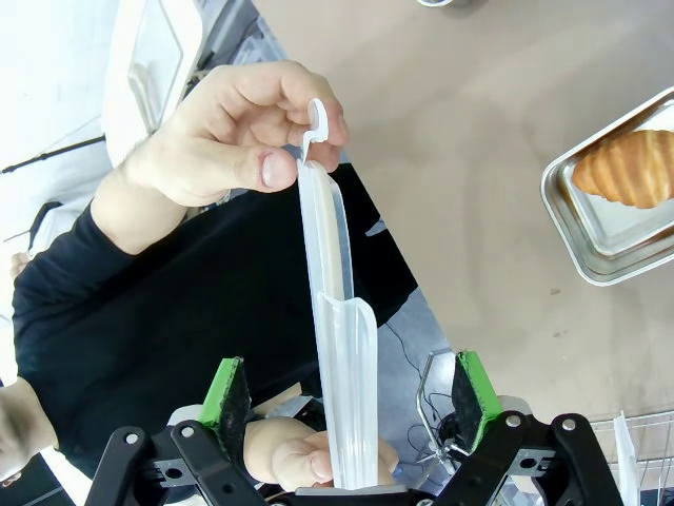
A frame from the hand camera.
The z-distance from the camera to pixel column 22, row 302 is 0.402 m.
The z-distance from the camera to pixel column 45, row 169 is 2.137 m.
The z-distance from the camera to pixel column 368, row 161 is 0.512 m.
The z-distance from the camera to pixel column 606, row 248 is 0.326 m.
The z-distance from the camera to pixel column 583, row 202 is 0.329 m.
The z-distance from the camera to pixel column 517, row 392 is 0.476 m.
